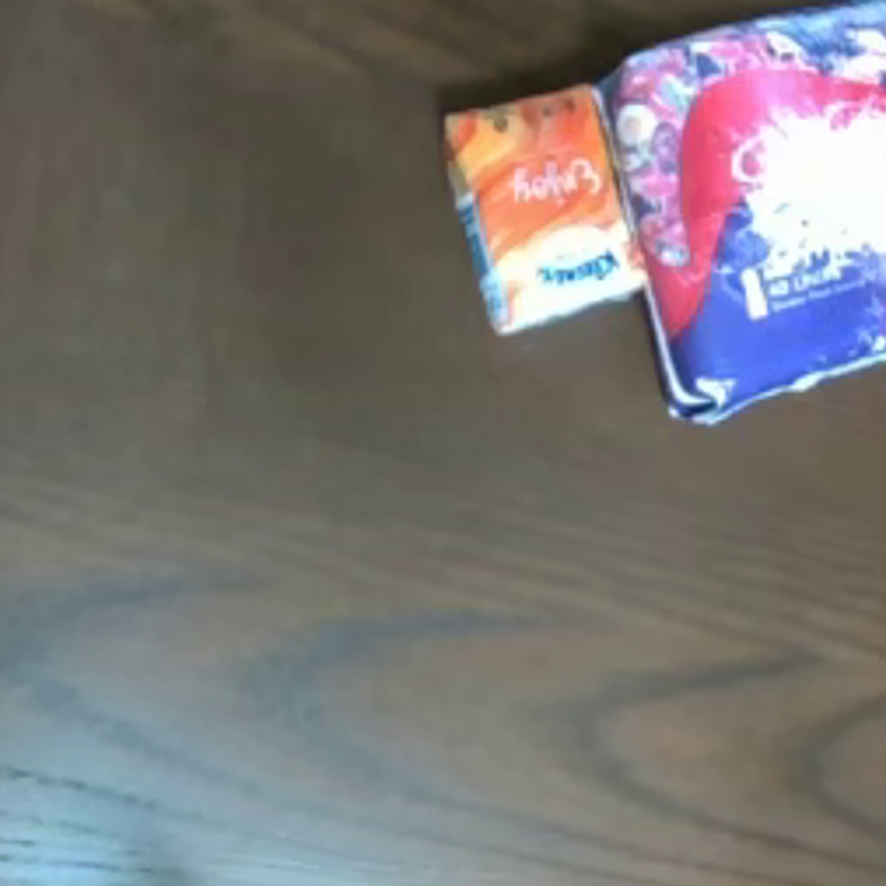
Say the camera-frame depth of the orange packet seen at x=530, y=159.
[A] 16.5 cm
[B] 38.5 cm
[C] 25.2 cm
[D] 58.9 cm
[B]
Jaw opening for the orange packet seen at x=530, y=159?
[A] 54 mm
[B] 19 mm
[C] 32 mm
[A]
